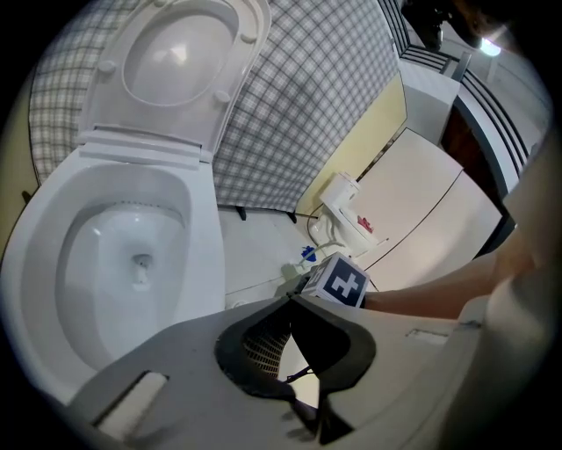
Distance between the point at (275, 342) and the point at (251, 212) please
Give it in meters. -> 1.015 meters
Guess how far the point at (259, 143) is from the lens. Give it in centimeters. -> 64.3 centimeters
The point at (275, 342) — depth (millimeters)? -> 76 millimeters
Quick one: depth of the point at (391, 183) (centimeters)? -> 127.7 centimeters
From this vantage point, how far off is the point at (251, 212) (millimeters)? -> 1040 millimeters
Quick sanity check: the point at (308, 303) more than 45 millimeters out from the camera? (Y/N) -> Y
